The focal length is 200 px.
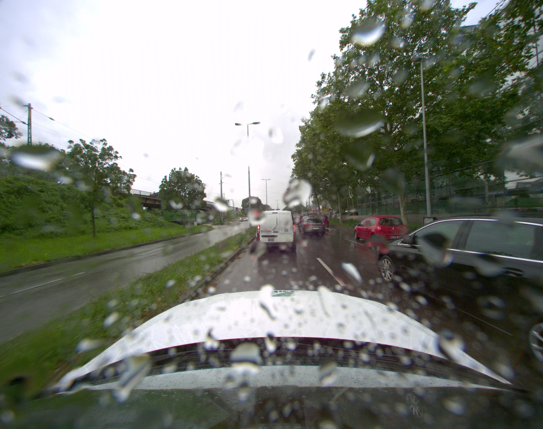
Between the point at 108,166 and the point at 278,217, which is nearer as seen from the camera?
the point at 278,217

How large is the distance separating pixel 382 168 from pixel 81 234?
2450cm

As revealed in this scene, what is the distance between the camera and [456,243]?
2.88 meters

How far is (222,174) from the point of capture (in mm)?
50757

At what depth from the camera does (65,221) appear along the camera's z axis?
58.5ft

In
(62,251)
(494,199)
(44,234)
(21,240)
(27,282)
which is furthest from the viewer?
(494,199)

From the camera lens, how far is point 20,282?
7.81 metres

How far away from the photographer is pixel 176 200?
1260 inches

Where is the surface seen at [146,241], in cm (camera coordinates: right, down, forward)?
(-976, 209, 1544)

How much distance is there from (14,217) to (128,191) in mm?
7447

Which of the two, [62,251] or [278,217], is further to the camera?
[62,251]

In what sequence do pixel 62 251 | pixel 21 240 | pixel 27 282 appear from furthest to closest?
pixel 21 240
pixel 62 251
pixel 27 282

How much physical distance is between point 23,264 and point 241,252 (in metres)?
8.32

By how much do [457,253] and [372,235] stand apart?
8096mm

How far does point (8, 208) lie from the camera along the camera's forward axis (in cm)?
1559

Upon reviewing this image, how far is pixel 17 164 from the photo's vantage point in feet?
164

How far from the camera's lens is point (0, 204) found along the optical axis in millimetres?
14631

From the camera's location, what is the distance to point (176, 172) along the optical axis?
29313 mm

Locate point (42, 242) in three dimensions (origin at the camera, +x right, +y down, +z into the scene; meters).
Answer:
(-14.62, 1.80, 12.73)

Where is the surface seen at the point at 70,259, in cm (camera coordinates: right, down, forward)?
(-940, 208, 931)

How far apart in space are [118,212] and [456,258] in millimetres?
32085

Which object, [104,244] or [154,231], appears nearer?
[104,244]

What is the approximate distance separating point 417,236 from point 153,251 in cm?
1176
